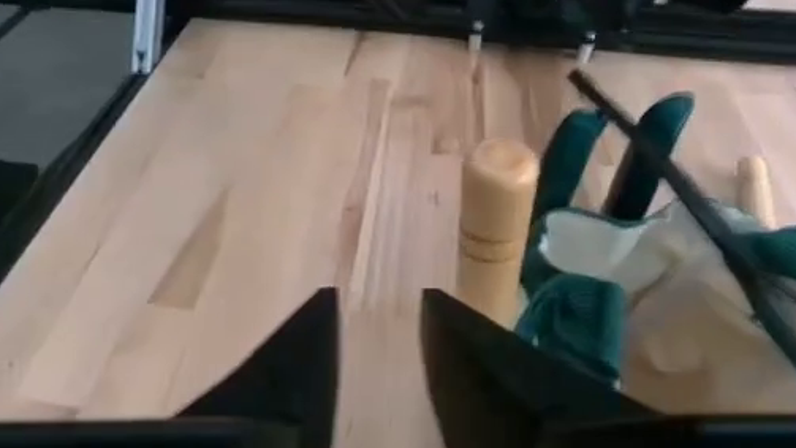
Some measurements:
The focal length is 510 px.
the wooden handle at (760,184) offset from gripper (L/R) ... 29 centimeters right
the wooden handle at (760,184) axial distance ahead of gripper ... 26 centimeters
